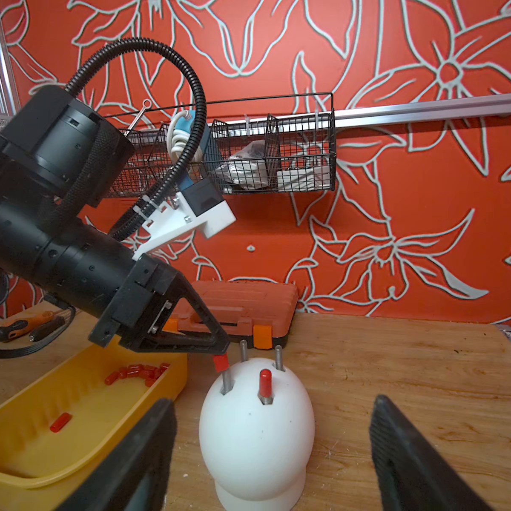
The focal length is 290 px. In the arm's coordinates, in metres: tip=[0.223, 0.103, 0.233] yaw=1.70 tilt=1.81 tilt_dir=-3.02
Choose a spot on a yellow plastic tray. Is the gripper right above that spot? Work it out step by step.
Yellow plastic tray: at (27, 465)
Where the gripper would land: below the picture
Error right in the picture ≈ -0.299 m
Error up in the picture ≈ 0.190 m
Picture right, in the arm's axes = (cos(yaw), sin(yaw)) = (cos(1.70), sin(1.70)) = (-0.129, 0.992)
Picture up, in the arm's axes = (-sin(yaw), cos(yaw)) = (-0.992, -0.129)
Move = error right × picture right + error up × picture up = -0.299 × (-0.129, 0.992) + 0.190 × (-0.992, -0.129) = (-0.150, -0.321) m
New position = tip + move = (0.223, 0.103) + (-0.150, -0.321) = (0.073, -0.218) m
Distance to move = √((-0.150)² + (-0.321)²) = 0.354 m
Lined up (within 0.02 m)? 0.354 ≥ 0.02, so no
